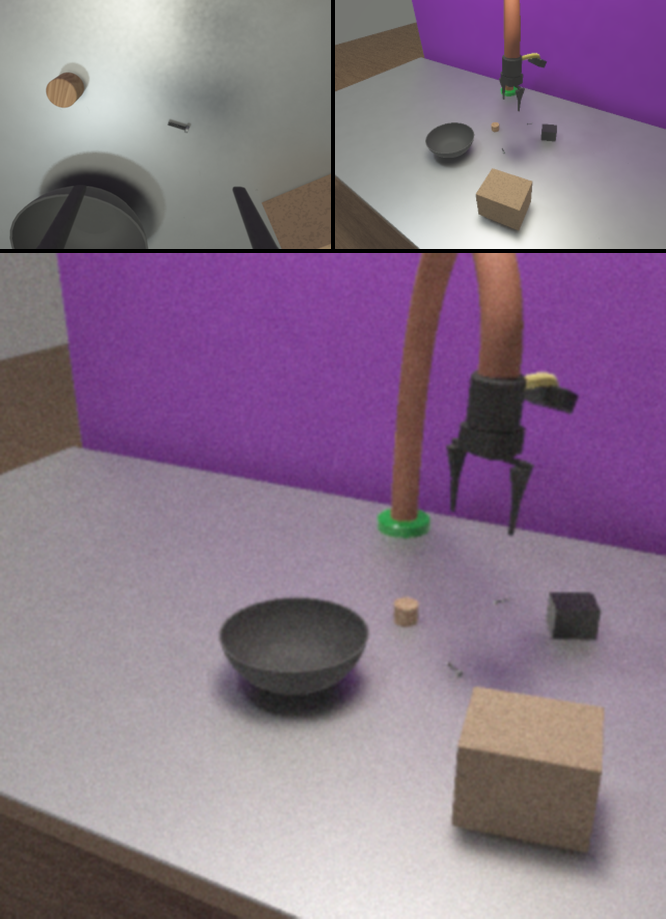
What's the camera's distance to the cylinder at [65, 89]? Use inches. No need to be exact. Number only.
11

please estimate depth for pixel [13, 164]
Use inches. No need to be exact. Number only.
14

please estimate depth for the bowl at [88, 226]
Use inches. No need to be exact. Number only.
16

